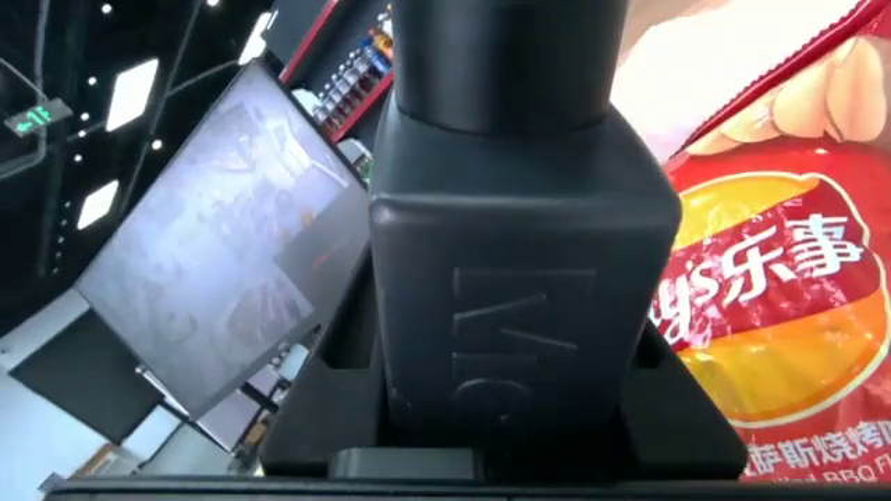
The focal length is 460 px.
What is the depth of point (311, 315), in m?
0.576
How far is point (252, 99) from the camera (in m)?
0.510
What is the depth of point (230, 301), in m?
0.600
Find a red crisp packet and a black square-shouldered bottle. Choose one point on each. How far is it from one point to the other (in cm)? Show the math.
Red crisp packet: pixel (771, 311), depth ≈ 11.6 cm
Black square-shouldered bottle: pixel (526, 208), depth ≈ 4.9 cm
Difference in the image plane ≈ 7.8 cm
Depth difference = 11.6 − 4.9 = 6.7 cm
Straight-line distance = √(difference in the image plane² + depth difference²) = √(7.8² + 6.7²) = 10.3 cm
